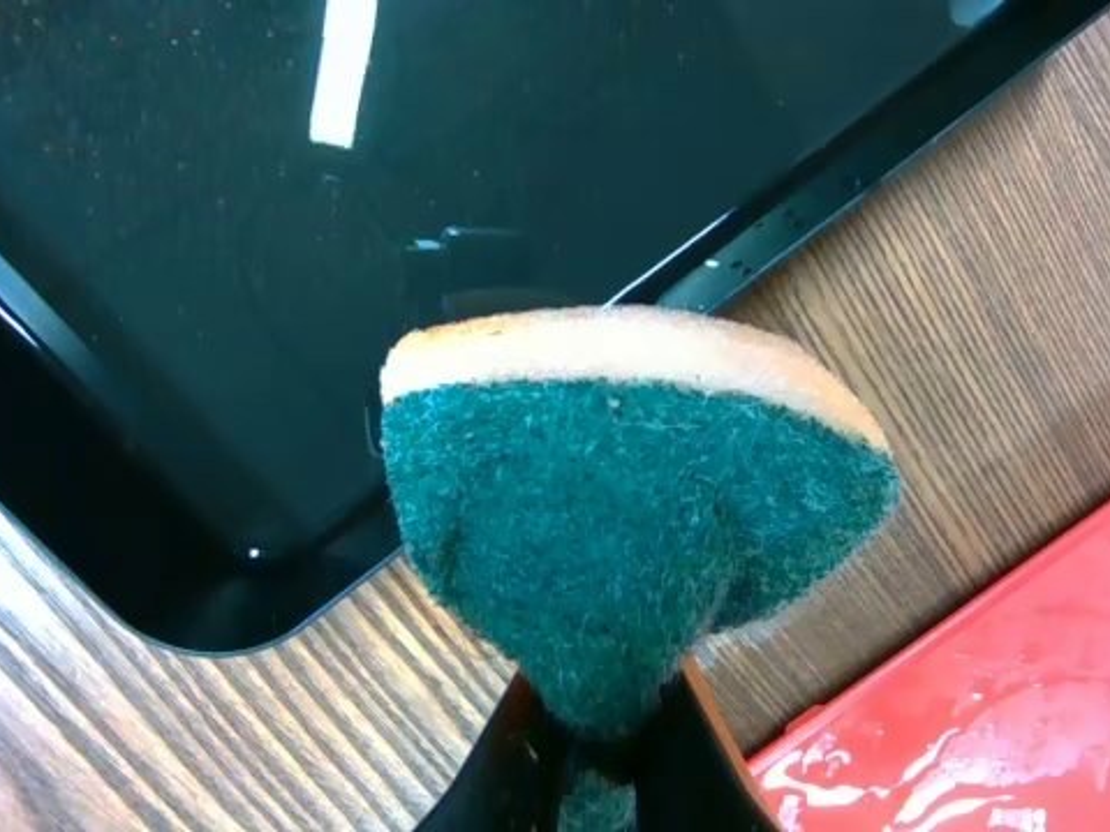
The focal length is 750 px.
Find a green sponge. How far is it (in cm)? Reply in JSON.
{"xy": [627, 509], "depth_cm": 7.0}
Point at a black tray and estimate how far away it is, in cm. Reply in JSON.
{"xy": [72, 209], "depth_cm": 16.8}
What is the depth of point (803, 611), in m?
0.220
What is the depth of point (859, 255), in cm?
20.3
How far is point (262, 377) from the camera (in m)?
0.180
